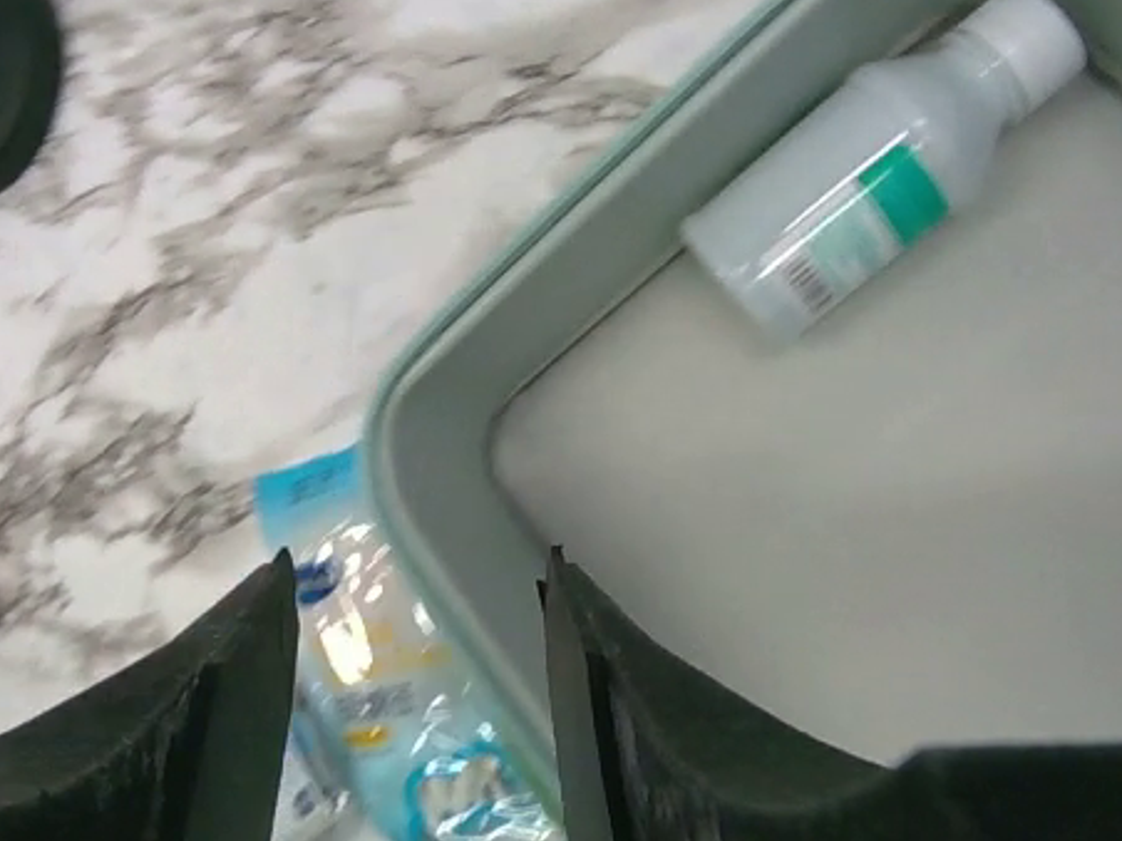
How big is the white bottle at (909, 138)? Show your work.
True size ≈ 10.6 cm
Endpoints: (733, 292), (1059, 9)
Size in the image = √((1059 − 733)² + (292 − 9)²) = 432 px
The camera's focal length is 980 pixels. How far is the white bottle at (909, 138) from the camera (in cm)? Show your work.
Depth = focal length × true size ÷ size in the image = 980 × 10.6 ÷ 432 = 24.0 cm
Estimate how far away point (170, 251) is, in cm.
39.6
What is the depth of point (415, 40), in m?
0.349
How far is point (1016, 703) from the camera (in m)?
0.271
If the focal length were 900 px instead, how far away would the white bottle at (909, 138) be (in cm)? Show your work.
Depth = focal length × true size ÷ size in the image = 900 × 10.6 ÷ 432 = 22.1 cm
